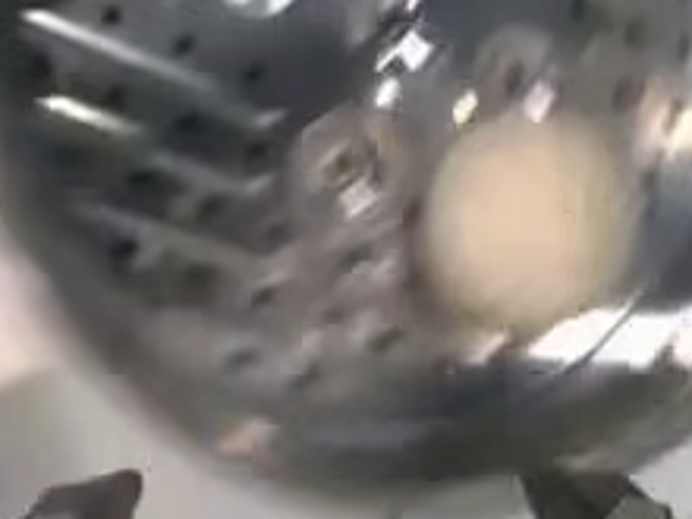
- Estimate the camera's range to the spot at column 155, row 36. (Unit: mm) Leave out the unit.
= 333
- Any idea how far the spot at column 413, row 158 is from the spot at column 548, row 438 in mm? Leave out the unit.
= 105
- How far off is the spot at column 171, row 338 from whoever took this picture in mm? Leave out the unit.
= 341
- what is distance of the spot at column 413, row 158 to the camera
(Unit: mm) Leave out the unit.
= 363
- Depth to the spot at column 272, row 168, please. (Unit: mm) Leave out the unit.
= 349
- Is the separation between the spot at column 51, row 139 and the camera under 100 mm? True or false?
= false
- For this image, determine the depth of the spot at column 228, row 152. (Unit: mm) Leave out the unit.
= 344
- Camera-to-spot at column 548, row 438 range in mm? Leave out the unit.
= 334
